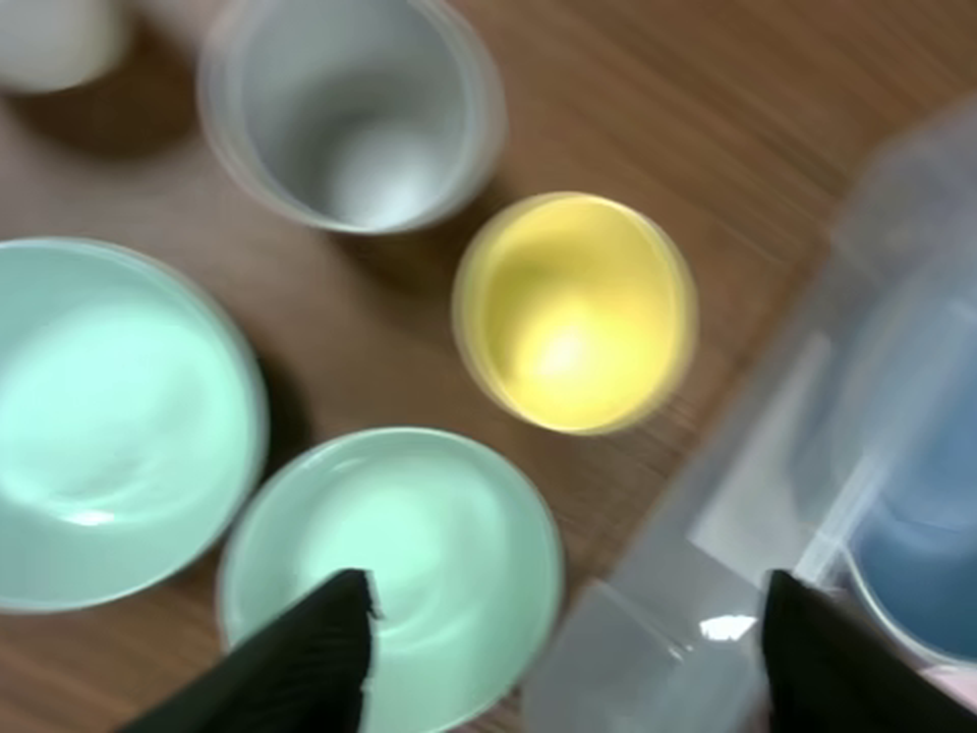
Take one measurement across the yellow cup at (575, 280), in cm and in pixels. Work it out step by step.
Actual size ≈ 7.8 cm
Edge pixels: (575, 194), (575, 432)
Size in pixels = 432 − 194 = 238 px
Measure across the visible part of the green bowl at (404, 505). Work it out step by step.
Actual size ≈ 12.0 cm
Edge pixels: (265, 486), (533, 658)
Size in pixels = √((533 − 265)² + (658 − 486)²) = 318 px
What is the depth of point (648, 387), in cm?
22.5
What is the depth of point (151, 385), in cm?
25.7
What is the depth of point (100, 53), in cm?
24.1
